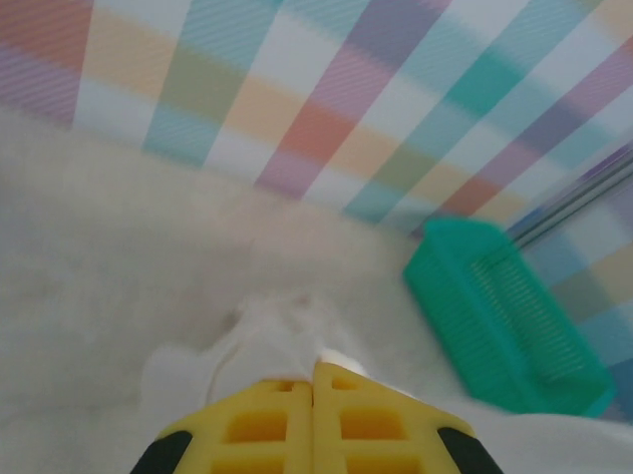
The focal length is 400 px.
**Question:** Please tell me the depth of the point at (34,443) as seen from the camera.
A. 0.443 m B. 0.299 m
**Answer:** B. 0.299 m

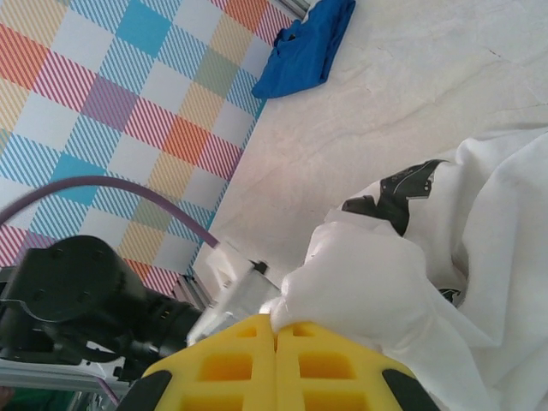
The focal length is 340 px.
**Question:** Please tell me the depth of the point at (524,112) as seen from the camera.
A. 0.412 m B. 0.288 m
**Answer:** B. 0.288 m

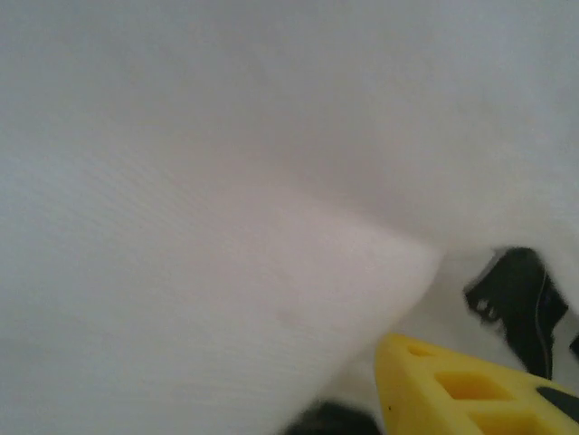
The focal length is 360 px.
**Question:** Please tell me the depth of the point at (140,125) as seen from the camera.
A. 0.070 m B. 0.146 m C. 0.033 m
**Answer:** B. 0.146 m

